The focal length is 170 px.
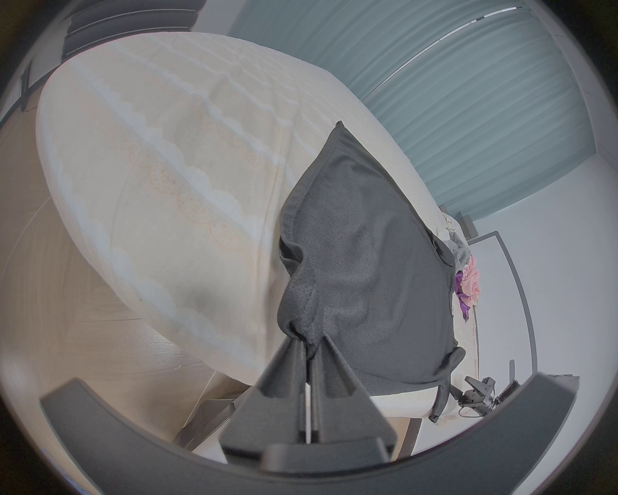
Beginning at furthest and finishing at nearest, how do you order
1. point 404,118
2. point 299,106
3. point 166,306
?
point 404,118
point 299,106
point 166,306

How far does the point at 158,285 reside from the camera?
73 mm

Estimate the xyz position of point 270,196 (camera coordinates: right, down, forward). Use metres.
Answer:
(-0.032, -0.043, 0.136)

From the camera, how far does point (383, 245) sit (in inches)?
9.22

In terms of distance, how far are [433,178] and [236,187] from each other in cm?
190.3

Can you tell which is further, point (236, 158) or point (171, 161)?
point (236, 158)

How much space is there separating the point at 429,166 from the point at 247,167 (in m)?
1.81

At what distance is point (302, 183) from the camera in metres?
0.17

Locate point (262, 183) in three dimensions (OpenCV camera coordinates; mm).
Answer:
(-39, -54, 135)

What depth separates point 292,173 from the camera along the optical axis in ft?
0.54

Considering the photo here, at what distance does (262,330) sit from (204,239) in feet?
0.22

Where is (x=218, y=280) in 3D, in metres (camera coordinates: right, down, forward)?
(-0.054, 0.020, 0.093)

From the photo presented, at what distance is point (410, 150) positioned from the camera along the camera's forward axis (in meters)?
1.26

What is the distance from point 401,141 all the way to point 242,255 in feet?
5.67

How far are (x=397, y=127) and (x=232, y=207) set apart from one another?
168.8 cm

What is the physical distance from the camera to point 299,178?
0.552 feet

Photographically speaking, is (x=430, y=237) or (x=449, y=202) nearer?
(x=430, y=237)

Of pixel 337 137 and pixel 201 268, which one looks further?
pixel 337 137

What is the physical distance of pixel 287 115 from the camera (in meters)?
0.20

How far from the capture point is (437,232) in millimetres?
590

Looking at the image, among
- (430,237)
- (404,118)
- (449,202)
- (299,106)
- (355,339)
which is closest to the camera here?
(355,339)

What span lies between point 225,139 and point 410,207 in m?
0.45

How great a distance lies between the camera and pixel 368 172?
296 millimetres
